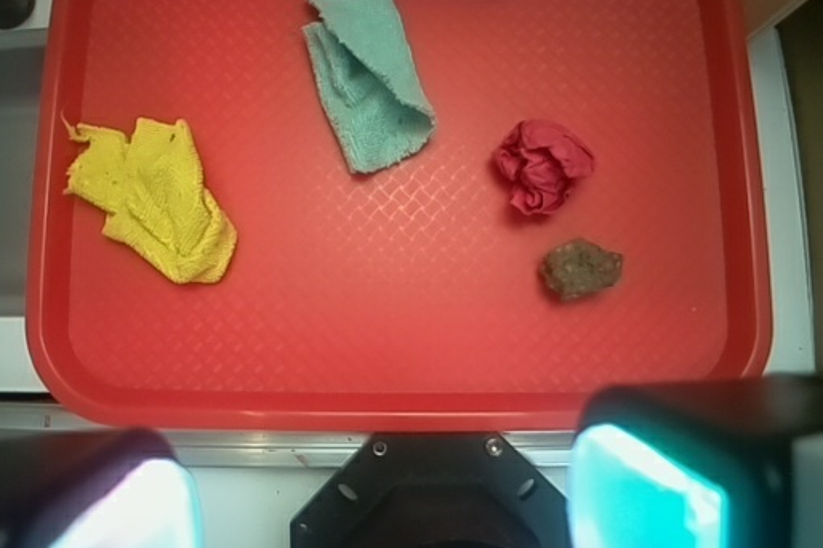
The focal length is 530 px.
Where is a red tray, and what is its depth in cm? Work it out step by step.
Position in the image: (93, 367)
Edge pixels: (36, 168), (758, 168)
Apparent size = 758 − 36 = 722 px
Actual size ≈ 40.9 cm
Distance = focal length × actual size / apparent size = 530 × 40.9 / 722 = 30.0 cm
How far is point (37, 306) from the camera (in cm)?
27.7
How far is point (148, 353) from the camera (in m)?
0.288
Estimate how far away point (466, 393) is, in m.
0.287
